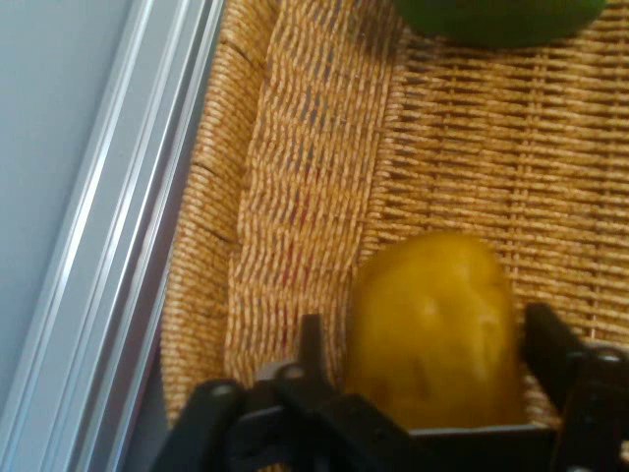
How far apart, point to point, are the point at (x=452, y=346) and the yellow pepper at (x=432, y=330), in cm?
That's roughly 0.8 centimeters.

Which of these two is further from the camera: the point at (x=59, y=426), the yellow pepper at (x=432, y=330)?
the point at (x=59, y=426)

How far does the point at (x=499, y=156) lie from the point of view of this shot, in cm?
I'd say 23.8 centimeters.

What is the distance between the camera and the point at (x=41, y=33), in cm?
Its depth is about 34.5 centimeters.

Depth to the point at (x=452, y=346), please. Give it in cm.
Roughly 18.8 centimeters from the viewpoint.

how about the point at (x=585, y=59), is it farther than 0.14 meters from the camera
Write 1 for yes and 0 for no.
1

